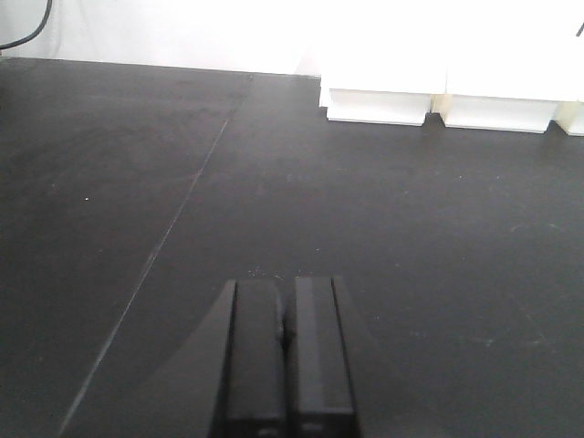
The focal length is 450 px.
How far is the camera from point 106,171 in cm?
47.5

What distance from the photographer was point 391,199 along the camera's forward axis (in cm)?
44.5

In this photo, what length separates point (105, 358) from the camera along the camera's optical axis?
278 millimetres

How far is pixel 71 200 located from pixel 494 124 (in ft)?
1.670

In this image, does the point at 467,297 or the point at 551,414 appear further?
the point at 467,297

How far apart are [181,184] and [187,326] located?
0.615ft

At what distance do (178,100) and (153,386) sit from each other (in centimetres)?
62.3

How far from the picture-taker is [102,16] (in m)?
0.776

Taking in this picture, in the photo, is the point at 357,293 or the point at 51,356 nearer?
the point at 51,356

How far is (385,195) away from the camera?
452 millimetres

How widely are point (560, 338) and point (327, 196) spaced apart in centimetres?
22.2

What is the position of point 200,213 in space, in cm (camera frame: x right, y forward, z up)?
(-7.6, 41.4, -1.5)

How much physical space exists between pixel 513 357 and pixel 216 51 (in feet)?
2.184

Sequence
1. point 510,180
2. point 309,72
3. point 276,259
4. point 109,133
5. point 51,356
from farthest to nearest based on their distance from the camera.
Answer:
point 309,72, point 109,133, point 510,180, point 276,259, point 51,356

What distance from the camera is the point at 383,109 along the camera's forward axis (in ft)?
1.953

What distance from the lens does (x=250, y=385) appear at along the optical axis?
79mm

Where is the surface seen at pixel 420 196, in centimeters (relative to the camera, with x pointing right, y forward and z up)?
(13.6, 45.2, 0.1)

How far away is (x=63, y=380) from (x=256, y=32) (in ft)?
2.090

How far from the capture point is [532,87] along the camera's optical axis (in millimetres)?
551

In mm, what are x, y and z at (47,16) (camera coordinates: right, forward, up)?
(-405, 782, 309)

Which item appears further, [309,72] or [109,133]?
[309,72]

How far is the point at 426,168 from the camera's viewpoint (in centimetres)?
50.4

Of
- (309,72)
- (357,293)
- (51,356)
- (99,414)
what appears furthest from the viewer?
(309,72)
